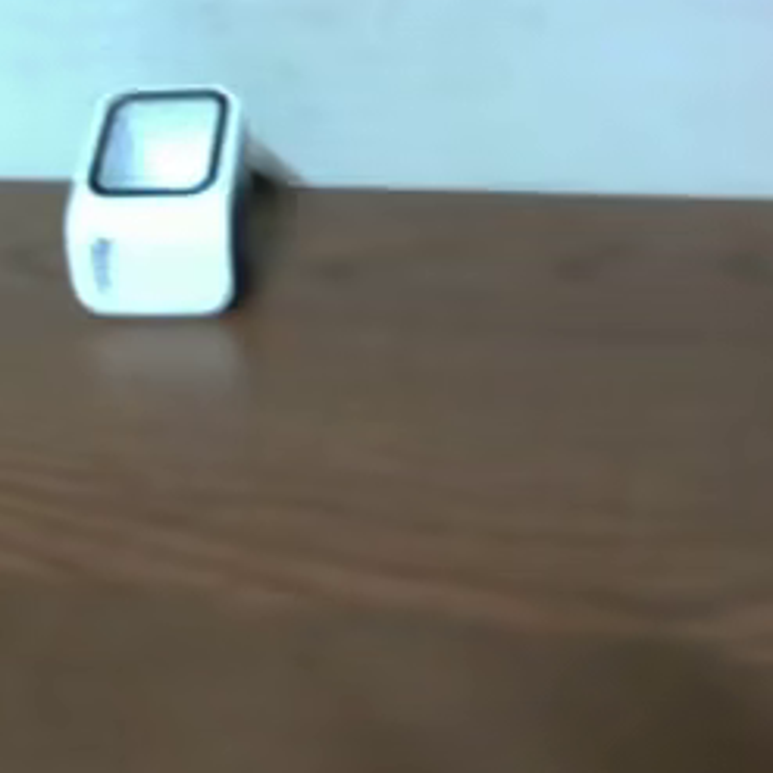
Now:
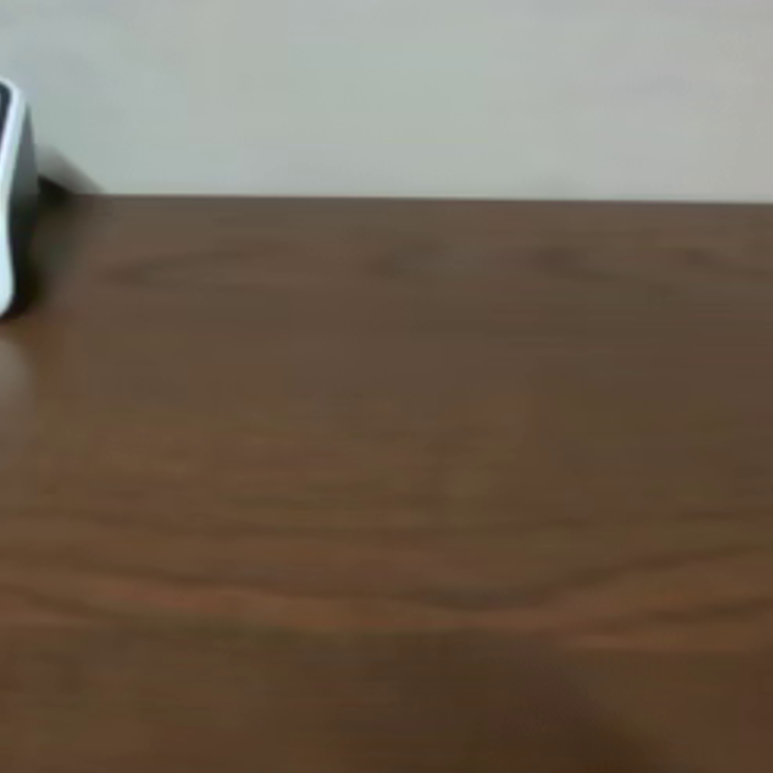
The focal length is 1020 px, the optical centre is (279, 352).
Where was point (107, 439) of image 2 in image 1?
[320, 434]
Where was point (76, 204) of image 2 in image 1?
[284, 197]
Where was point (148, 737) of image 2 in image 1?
[364, 709]
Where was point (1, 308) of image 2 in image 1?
[222, 305]
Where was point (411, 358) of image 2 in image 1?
[600, 364]
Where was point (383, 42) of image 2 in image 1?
[582, 46]
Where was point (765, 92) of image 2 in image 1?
out of view
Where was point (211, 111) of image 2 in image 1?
[410, 110]
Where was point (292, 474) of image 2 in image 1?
[487, 476]
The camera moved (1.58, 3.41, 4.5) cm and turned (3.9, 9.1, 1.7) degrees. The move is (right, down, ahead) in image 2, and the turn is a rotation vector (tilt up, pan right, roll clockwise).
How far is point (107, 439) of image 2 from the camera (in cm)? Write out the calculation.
In image 1: (320, 434)
Lens distortion: small
With the camera's turn undone = (320, 434) rotated by (-3.9, -9.1, -1.7) degrees = (161, 506)
Parallax in y = 506 - 439 = 67 px
Pixels from centre = 506 - 352 = 154 px
Depth = (focal length * move down - pixels from centre * move ahead) / parallax = (1020 * 3.41 - 154 * 4.5) / 67 = (3478.2 - 693) / 67 = 2785.2 / 67 = 41.6 cm
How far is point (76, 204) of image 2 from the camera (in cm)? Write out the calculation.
In image 1: (284, 197)
Lens distortion: small
With the camera's turn undone = (284, 197) rotated by (-3.9, -9.1, -1.7) degrees = (118, 268)
Parallax in y = 268 - 204 = 64 px
Pixels from centre = 268 - 352 = -84 px
Depth = (focal length * move down - pixels from centre * move ahead) / parallax = (1020 * 3.41 - (-84) * 4.5) / 64 = (3478.2 - (-378)) / 64 = 3856.2 / 64 = 60.3 cm
